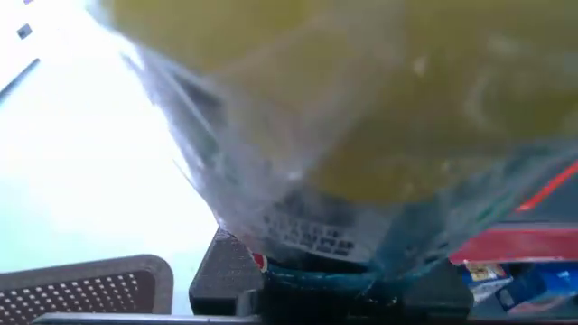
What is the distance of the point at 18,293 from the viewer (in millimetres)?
295

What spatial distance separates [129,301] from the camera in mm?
308

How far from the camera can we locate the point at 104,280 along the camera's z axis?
299 millimetres

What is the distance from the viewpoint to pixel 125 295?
0.306 m
